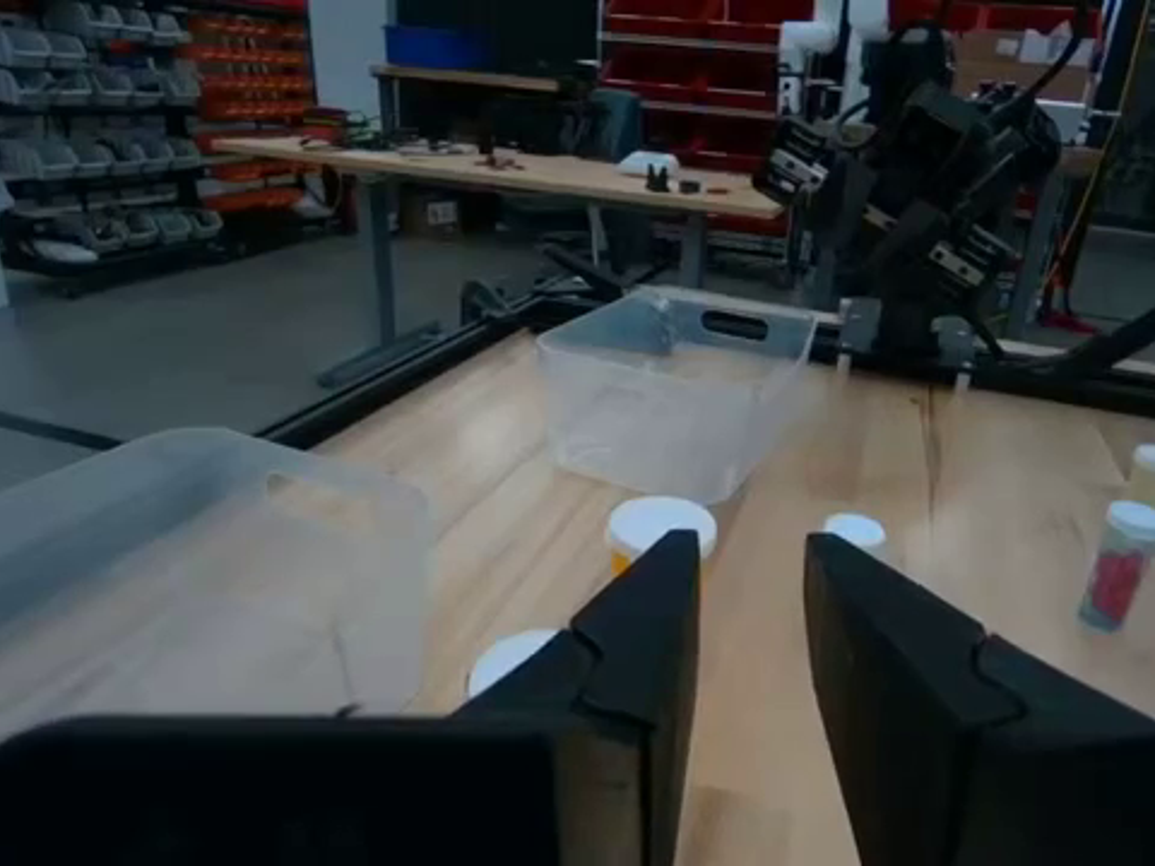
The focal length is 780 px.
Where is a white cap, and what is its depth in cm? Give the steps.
Location: (648, 515)
Edges: (607, 528), (715, 528)
Span in the image = 715 - 607 = 108 px
Physical span ≈ 4.4 cm
Distance from the camera = focal length * physical span / span in the image = 780 * 4.4 / 108 = 31.8 cm
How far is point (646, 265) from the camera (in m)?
3.80
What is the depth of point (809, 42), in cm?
249.8
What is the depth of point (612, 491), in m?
0.48
